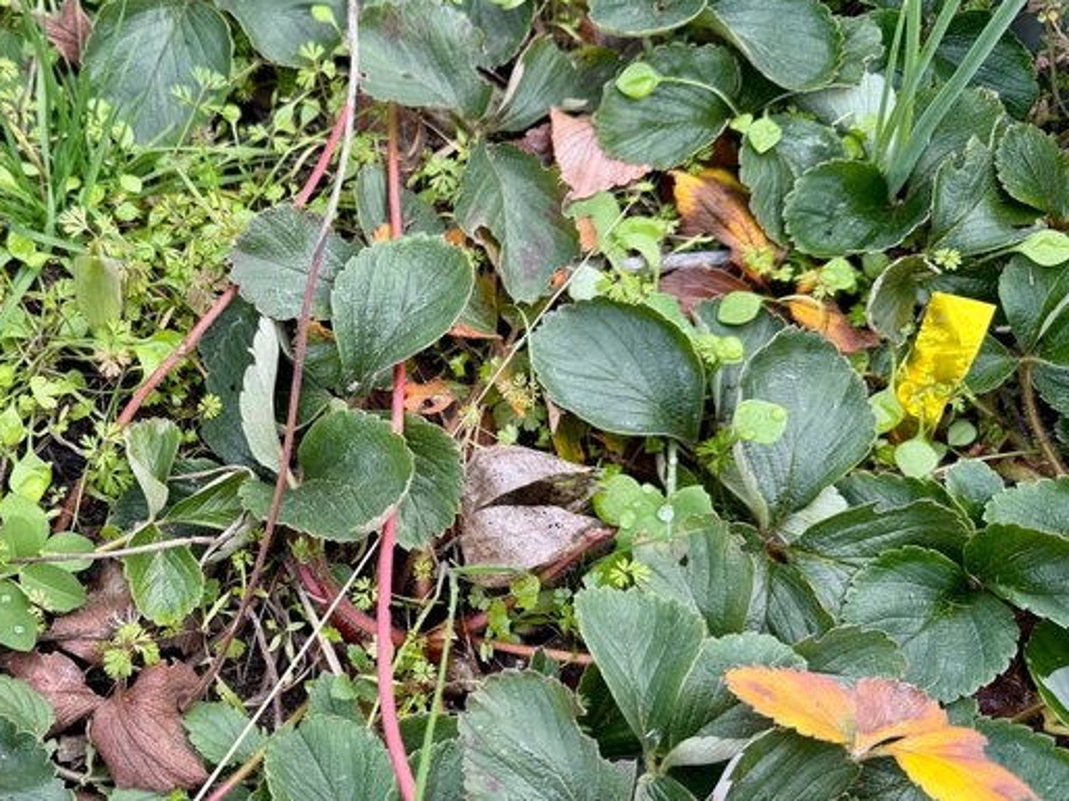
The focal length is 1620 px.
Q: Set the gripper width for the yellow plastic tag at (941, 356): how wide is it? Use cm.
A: 2.0 centimetres
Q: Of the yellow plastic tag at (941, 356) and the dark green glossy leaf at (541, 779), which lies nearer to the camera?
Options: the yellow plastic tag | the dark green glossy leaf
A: the dark green glossy leaf
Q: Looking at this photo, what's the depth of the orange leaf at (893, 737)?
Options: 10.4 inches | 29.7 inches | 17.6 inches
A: 17.6 inches
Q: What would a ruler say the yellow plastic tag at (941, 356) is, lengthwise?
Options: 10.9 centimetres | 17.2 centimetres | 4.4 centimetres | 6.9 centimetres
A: 4.4 centimetres
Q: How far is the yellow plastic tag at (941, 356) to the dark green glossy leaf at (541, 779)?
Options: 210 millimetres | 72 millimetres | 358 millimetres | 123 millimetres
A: 210 millimetres
